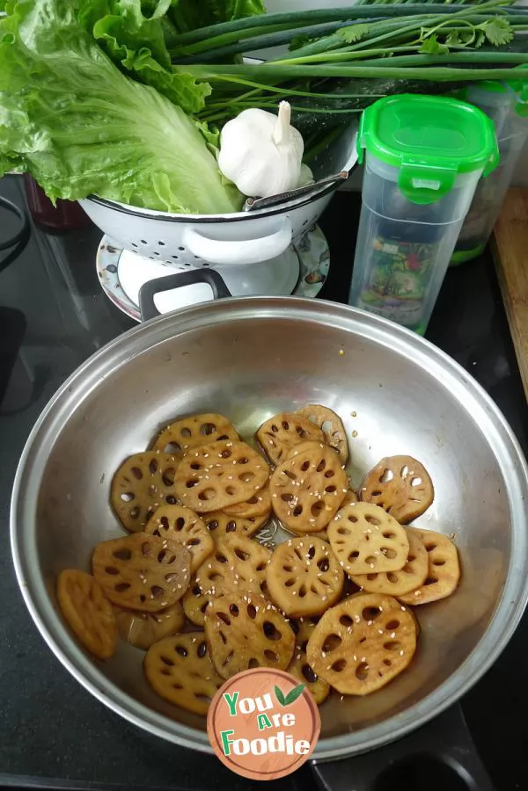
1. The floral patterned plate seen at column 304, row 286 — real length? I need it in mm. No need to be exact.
Approximately 204 mm.
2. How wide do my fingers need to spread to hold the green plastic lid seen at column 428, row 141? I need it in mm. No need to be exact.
About 100 mm, judging by the image.
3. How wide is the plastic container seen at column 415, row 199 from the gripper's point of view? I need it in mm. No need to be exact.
That'd be about 78 mm.
